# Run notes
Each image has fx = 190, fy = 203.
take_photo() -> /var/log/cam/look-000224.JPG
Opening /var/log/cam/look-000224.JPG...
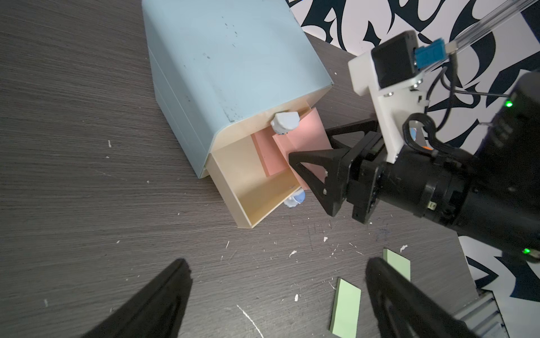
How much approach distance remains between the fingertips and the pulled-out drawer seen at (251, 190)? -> around 0.15 m
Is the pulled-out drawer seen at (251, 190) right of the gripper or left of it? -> left
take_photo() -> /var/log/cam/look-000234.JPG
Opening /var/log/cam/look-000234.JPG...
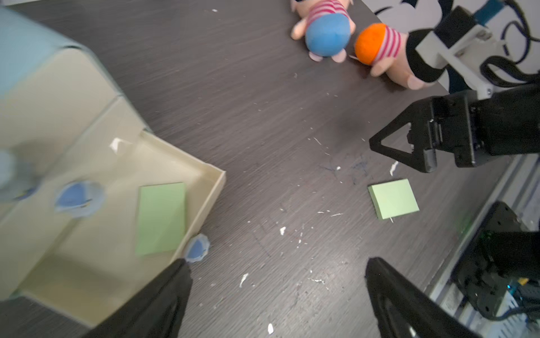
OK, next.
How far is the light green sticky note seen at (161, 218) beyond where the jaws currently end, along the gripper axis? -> around 0.12 m
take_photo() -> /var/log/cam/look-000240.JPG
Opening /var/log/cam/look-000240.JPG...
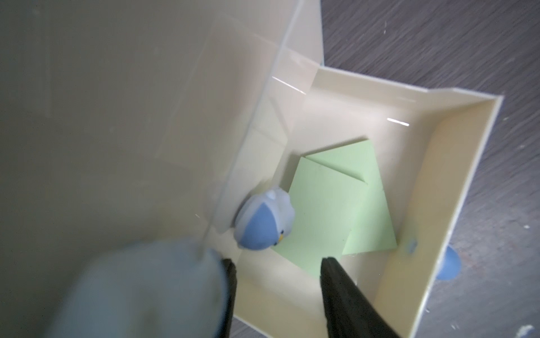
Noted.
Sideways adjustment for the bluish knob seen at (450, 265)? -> right 0.10 m
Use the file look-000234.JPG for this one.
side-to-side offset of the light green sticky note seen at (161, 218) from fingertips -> left 0.14 m
